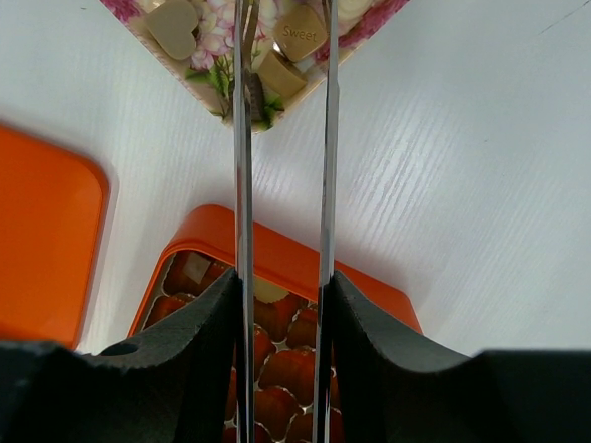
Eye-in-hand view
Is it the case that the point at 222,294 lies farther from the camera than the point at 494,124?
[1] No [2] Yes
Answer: [1] No
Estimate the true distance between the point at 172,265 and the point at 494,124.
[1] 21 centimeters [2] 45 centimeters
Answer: [1] 21 centimeters
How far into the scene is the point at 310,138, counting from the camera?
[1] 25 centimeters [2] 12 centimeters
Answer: [1] 25 centimeters
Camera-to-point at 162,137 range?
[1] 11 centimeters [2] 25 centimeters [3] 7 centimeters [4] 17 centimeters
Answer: [2] 25 centimeters
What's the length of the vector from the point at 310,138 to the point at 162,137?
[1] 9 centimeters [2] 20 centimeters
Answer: [1] 9 centimeters
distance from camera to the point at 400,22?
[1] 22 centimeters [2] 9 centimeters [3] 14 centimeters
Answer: [1] 22 centimeters
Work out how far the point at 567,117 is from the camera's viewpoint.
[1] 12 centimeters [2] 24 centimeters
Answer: [2] 24 centimeters
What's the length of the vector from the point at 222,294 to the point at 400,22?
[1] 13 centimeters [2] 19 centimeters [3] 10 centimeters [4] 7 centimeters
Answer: [2] 19 centimeters
